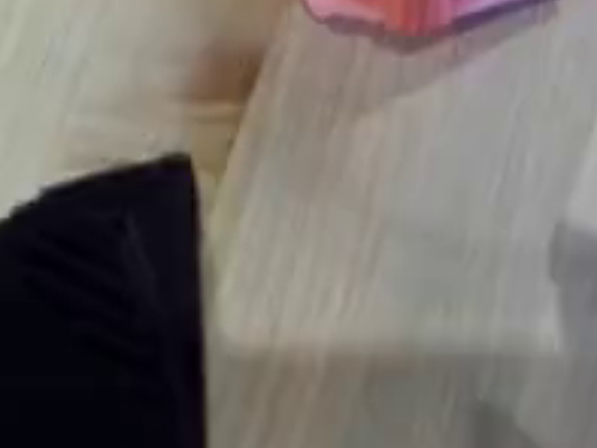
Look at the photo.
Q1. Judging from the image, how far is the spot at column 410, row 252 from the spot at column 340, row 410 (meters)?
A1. 0.045 meters

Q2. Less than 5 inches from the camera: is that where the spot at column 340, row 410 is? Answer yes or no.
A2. no

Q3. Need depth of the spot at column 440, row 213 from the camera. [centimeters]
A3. 30.4 centimeters

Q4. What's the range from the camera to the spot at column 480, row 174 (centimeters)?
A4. 30.7 centimeters

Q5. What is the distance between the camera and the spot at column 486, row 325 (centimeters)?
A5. 29.9 centimeters

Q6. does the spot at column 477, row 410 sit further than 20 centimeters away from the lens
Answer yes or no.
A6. yes

